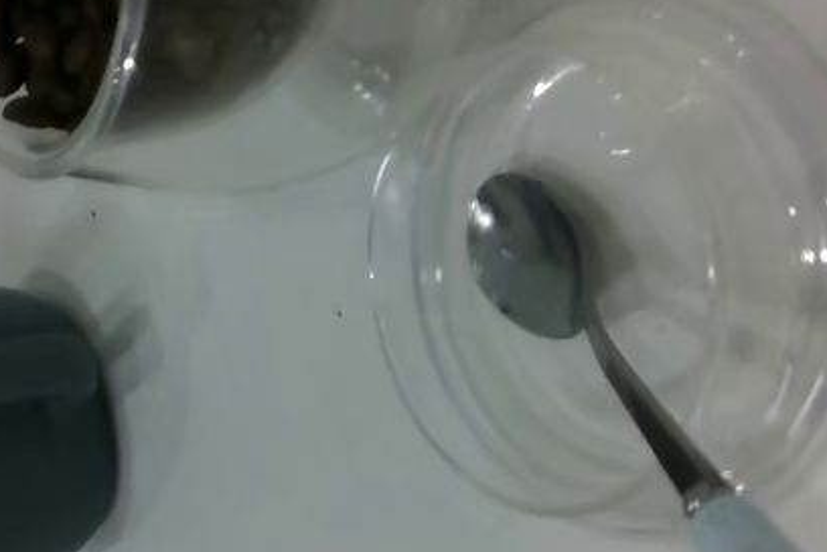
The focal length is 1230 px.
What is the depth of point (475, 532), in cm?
24.5
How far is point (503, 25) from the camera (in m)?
0.215
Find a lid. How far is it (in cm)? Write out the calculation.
Location: (661, 100)
Opposite edges: (485, 62), (796, 480)
Size in the image = √((796 - 485)² + (480 - 62)²) = 521 px
Physical size ≈ 8.9 cm
Depth = focal length × physical size / size in the image = 1230 × 8.9 / 521 = 21.0 cm
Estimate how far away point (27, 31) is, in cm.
20.8
